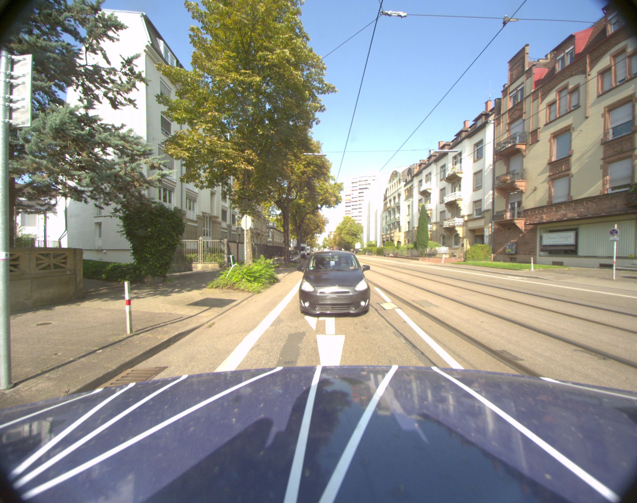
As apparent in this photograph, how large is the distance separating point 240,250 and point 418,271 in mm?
14715

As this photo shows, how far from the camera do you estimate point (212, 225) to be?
92.2ft

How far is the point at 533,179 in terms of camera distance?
65.6ft

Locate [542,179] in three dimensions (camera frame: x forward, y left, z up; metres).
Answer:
(19.19, -19.10, 6.38)

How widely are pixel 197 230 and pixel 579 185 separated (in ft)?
108

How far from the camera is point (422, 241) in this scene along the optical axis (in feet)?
97.5

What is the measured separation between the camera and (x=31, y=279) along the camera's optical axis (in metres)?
5.12

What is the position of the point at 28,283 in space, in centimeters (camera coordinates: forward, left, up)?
(504, 657, -66)

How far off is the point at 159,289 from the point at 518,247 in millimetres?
28399

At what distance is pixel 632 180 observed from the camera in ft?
45.2

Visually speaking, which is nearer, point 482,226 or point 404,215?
point 482,226

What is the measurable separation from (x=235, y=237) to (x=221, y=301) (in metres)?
29.9

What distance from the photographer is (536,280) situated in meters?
12.7

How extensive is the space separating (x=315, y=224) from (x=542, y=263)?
35.6 m

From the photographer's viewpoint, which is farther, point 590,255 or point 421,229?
point 421,229

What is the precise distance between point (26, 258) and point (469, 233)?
3449 cm

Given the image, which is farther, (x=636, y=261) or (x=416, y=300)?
(x=636, y=261)

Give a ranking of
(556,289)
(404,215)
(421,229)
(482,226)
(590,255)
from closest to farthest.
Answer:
(556,289)
(590,255)
(482,226)
(421,229)
(404,215)

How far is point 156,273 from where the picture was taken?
28.7 ft

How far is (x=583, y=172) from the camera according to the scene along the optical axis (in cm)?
1630

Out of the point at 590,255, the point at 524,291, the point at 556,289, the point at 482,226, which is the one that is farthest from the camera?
the point at 482,226

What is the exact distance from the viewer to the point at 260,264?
33.8 feet

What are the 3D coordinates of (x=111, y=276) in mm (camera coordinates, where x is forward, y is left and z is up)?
(9412, 8771, -929)
